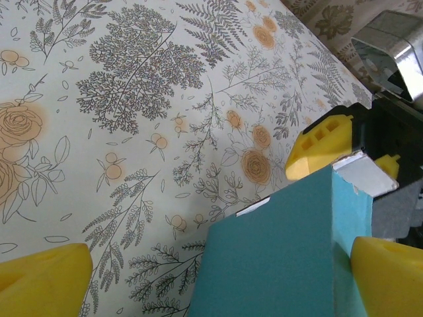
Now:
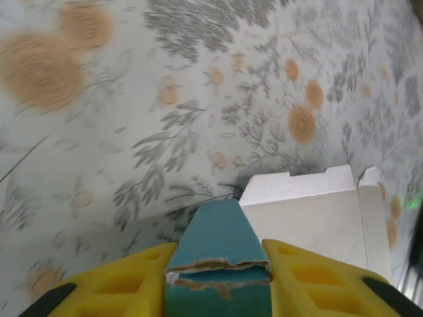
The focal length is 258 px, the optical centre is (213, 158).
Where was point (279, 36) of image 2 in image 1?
[216, 93]
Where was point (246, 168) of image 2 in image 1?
[209, 224]
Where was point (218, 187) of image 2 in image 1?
[184, 250]
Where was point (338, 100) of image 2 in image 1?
[286, 136]
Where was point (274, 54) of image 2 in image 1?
[214, 109]
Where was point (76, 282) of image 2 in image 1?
on the gripper
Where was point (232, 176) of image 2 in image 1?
[197, 235]
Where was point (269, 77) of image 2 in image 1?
[213, 131]
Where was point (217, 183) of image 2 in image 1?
[182, 247]
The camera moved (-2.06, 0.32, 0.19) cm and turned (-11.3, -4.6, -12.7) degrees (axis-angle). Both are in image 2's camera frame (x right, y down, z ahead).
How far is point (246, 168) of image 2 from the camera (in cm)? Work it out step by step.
Same point in image 1: (209, 224)
Lens distortion: small
Without the rotation = (209, 224) rotated by (11.3, 4.6, 12.7) degrees = (221, 172)
Parallax in x = 221 − 246 = -25 px
Pixels from centre = 221 − 213 = 8 px
Depth = (focal length × move right − pixels from centre × move ahead) / parallax = (258 × (-2.06) − 8 × 0.19) / (-25) = (-531.48 − 1.52) / (-25) = -533 / (-25) = 21.3 cm
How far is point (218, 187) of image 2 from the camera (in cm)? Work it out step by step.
Same point in image 1: (184, 250)
Lens distortion: small
Without the rotation = (184, 250) rotated by (11.3, 4.6, 12.7) degrees = (193, 190)
Parallax in x = 193 − 218 = -25 px
Pixels from centre = 193 − 213 = -20 px
Depth = (focal length × move right − pixels from centre × move ahead) / parallax = (258 × (-2.06) − (-20) × 0.19) / (-25) = (-531.48 − (-3.8)) / (-25) = -527.68 / (-25) = 21.1 cm
